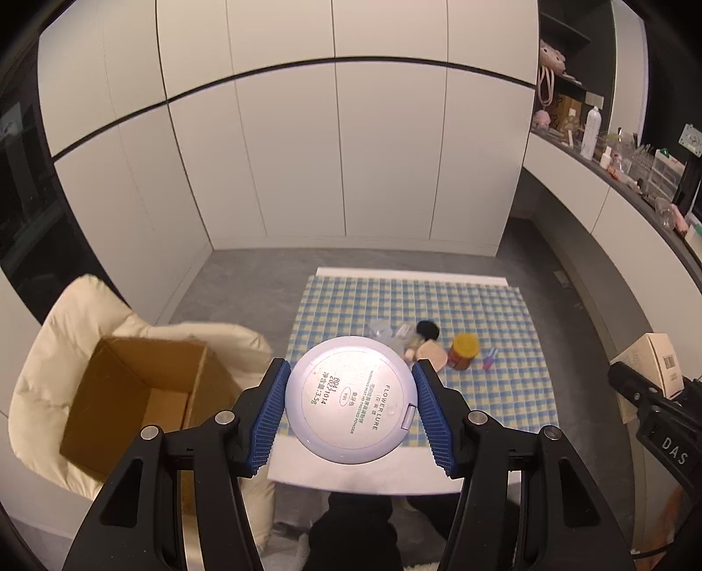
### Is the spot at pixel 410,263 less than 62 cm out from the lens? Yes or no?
No

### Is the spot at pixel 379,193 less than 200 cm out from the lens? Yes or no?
Yes

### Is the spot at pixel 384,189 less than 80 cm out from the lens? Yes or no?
No

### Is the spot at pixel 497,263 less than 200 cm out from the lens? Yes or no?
Yes

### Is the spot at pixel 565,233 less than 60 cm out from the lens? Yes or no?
No

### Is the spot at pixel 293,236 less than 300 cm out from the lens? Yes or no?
Yes

